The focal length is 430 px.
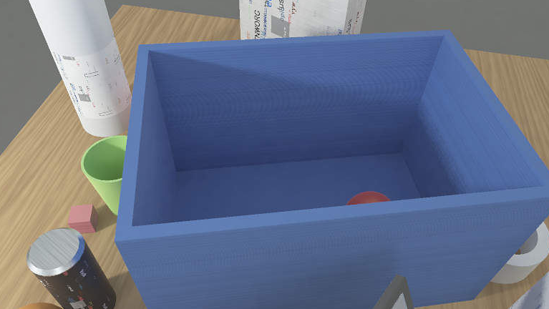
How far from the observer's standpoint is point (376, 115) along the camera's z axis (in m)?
0.626

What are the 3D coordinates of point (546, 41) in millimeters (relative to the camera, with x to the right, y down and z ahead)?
(1342, -559, 2125)

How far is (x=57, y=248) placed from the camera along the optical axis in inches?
16.67

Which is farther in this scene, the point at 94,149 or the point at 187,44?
the point at 94,149

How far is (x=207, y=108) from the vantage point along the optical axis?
0.574m

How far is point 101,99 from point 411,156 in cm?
47.4

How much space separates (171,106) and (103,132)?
19.9cm

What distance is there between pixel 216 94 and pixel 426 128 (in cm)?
29.2

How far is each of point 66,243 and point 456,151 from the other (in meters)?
0.446

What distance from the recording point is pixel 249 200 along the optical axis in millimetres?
627

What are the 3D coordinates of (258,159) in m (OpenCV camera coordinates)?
(-0.024, 0.008, 0.664)

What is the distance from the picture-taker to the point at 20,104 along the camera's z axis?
5.646ft

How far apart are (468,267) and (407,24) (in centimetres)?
194.9

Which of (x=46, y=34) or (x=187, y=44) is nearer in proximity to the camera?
(x=187, y=44)

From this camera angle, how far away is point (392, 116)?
2.070 feet

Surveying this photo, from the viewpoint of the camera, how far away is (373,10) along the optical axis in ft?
7.449

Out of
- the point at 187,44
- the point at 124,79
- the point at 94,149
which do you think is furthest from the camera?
the point at 124,79

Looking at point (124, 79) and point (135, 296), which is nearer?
point (135, 296)

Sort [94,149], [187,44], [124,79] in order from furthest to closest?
1. [124,79]
2. [94,149]
3. [187,44]

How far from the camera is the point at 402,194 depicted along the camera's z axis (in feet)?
2.105

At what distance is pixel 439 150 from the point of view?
57.1cm

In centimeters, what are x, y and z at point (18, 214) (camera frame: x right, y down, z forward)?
(-35.2, 8.3, 60.5)

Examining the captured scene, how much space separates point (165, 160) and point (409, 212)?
0.324 meters
